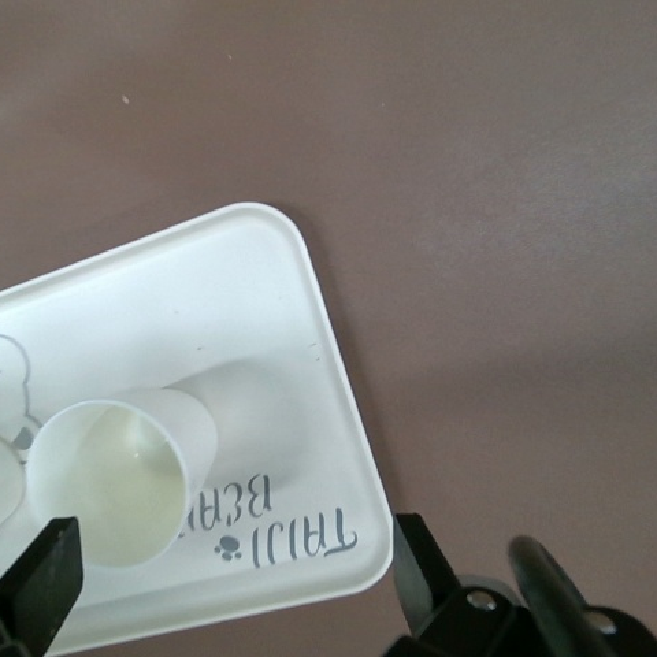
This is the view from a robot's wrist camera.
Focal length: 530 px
left or right of the gripper, the tray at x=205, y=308?
left
Is the gripper going to be short of the tray even after moving 66 mm in the direction it points?
yes
